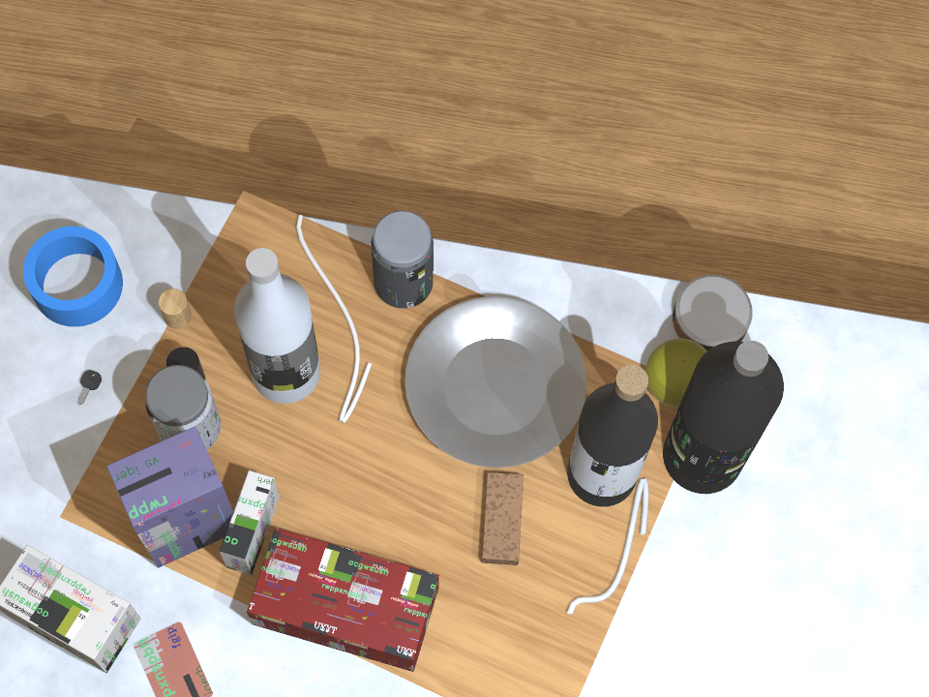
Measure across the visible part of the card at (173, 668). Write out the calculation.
Actual size ≈ 5.4 cm
Edges: (148, 680), (196, 658)
Size in pixels = √((196 - 148)² + (680 - 658)²) = 53 px
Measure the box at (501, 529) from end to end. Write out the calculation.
Actual size ≈ 9.8 cm
Edges: (500, 564), (505, 473)
Size in pixels = √((505 - 500)² + (564 - 473)²) = 91 px
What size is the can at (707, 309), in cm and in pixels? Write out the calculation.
Actual size ≈ 8.3 cm
Edges: (678, 296), (747, 328)
Size in pixels = √((747 - 678)² + (328 - 296)²) = 76 px
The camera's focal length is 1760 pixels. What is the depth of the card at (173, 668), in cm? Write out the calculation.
Depth = focal length · actual size / size in pixels = 1760 · 5.4 / 53 = 179.3 cm
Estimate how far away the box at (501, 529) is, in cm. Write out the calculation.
Depth = focal length · actual size / size in pixels = 1760 · 9.8 / 91 = 189.5 cm
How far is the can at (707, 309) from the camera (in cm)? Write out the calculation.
Depth = focal length · actual size / size in pixels = 1760 · 8.3 / 76 = 192.2 cm
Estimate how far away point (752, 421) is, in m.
1.681
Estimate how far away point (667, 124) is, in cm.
273.7
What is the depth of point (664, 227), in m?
2.676
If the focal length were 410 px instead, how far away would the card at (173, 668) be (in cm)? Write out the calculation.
Depth = focal length · actual size / size in pixels = 410 · 5.4 / 53 = 41.8 cm
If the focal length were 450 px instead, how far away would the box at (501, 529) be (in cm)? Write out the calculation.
Depth = focal length · actual size / size in pixels = 450 · 9.8 / 91 = 48.5 cm
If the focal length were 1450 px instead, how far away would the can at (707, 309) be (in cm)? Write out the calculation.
Depth = focal length · actual size / size in pixels = 1450 · 8.3 / 76 = 158.4 cm
